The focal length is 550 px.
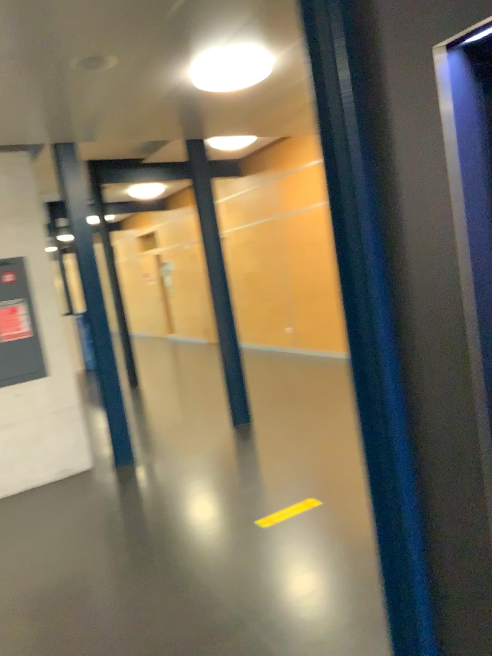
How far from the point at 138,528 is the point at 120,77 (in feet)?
8.41

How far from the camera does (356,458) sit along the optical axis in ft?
12.5

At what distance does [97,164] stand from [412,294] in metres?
3.72

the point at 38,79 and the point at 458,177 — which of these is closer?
the point at 458,177

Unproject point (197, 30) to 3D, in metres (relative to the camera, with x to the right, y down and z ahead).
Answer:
(-0.22, -1.34, 2.54)

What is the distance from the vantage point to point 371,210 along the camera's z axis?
153cm

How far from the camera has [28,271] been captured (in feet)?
13.9

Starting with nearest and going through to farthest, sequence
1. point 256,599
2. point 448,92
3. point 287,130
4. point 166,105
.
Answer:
point 448,92
point 256,599
point 166,105
point 287,130

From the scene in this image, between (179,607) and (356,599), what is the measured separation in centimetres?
78

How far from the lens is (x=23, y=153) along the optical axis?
4.20m

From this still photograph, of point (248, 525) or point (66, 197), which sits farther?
point (66, 197)

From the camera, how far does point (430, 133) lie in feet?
4.31

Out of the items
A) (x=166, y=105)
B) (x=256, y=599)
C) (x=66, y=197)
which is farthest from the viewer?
(x=66, y=197)

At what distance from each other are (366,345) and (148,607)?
167cm

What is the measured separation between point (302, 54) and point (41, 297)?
2.63 meters

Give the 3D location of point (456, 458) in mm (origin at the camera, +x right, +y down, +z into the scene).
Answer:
(555, 362, 1441)

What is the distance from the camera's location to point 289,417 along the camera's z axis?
4977mm

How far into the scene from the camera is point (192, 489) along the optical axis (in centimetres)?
370

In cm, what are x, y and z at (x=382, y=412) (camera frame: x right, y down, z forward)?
(41, 27, 164)

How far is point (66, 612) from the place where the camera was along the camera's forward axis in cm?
253

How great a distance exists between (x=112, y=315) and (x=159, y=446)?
1.23 meters

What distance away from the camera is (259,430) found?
479 cm
